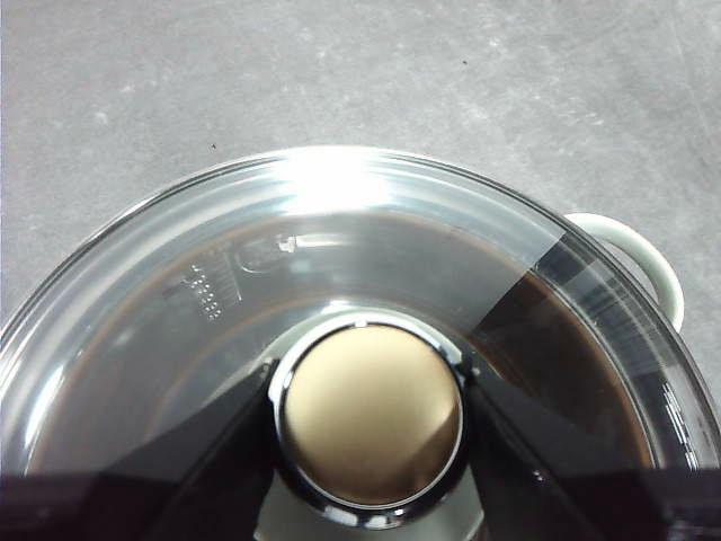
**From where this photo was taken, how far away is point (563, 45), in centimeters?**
Estimated at 45.9cm.

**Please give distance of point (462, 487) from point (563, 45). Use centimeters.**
Looks like 44.9cm.

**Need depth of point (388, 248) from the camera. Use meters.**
Maybe 0.188m.

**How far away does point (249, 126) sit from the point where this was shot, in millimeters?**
Its depth is about 393mm.

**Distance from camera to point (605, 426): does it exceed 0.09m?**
yes

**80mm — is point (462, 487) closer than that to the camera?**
no

